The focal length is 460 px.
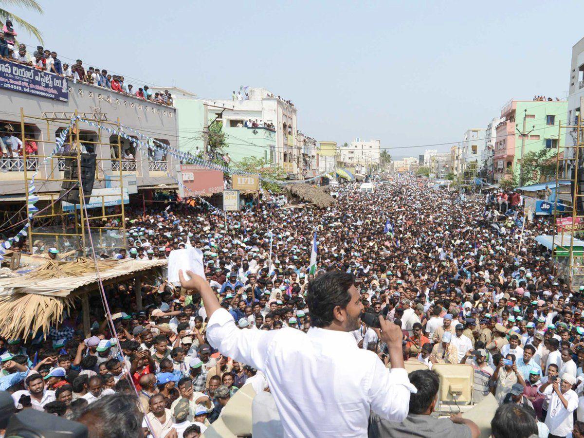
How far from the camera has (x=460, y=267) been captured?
12.3 meters

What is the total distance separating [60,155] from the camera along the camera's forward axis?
8281 mm

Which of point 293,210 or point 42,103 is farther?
point 293,210

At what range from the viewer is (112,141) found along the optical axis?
1806 cm

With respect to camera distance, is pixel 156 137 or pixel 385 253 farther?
pixel 156 137

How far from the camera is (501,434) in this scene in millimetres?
2225

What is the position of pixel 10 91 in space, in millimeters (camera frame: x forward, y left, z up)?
(13375, 8180, 3704)

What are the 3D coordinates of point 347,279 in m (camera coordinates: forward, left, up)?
(1.81, -0.22, -0.24)

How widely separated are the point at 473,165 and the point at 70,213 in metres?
56.7

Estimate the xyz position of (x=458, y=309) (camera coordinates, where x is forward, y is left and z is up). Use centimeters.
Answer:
(769, -278, -151)

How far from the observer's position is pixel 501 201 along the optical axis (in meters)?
26.4

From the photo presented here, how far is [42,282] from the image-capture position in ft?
21.3

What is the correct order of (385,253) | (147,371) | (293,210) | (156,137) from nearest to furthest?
1. (147,371)
2. (385,253)
3. (156,137)
4. (293,210)

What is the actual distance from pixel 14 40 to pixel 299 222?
11979 mm

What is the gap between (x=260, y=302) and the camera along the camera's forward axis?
27.6 feet

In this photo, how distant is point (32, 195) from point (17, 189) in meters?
0.50

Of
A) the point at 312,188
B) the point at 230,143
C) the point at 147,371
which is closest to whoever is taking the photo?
the point at 147,371

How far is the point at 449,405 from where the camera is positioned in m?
2.71

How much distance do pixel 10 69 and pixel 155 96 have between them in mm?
8330

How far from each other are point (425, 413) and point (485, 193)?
45958 millimetres

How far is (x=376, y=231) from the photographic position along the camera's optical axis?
18078mm

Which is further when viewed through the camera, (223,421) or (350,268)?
(350,268)

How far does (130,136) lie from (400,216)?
13939mm
